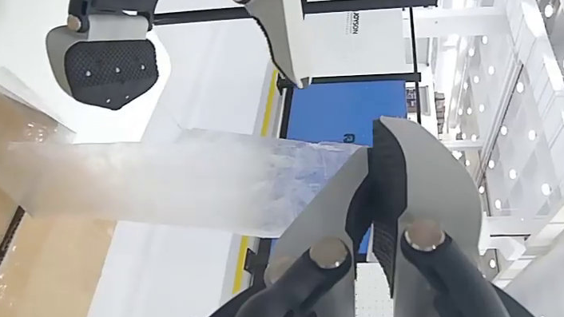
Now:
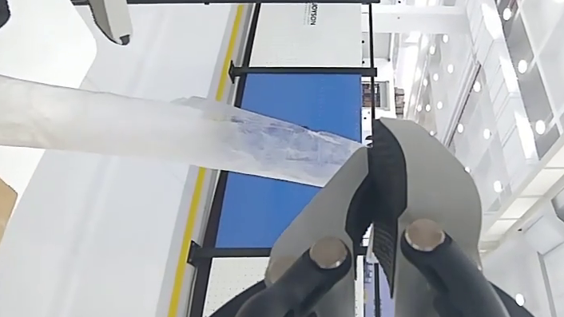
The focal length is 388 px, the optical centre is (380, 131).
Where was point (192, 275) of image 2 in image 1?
[249, 281]
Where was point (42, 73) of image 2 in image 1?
hidden
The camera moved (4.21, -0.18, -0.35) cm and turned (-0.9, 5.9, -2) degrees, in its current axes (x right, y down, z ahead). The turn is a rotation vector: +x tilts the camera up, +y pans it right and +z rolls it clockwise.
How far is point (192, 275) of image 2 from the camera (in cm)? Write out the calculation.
Same point in image 1: (249, 281)
Lens distortion: small
Without the rotation = (249, 281) rotated by (0.9, -5.9, 2) degrees = (198, 275)
Parallax in x = 198 - 192 = 6 px, too small to triangulate
Depth ≈ 231.3 cm
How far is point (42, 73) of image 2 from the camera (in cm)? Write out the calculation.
Same point in image 1: hidden, so can't triangulate
Depth ≈ 53.7 cm
